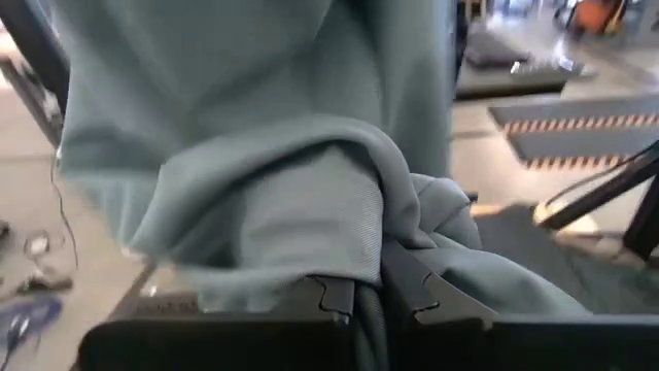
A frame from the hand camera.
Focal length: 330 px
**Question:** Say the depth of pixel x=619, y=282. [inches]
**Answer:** 17.8 in

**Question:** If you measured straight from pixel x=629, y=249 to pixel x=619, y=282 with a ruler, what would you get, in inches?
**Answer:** 7.1 in

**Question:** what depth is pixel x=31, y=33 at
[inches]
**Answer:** 49.8 in

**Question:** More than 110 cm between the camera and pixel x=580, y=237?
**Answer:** no

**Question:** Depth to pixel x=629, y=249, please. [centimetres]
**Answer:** 57.8 cm

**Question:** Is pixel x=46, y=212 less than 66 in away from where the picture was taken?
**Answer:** no

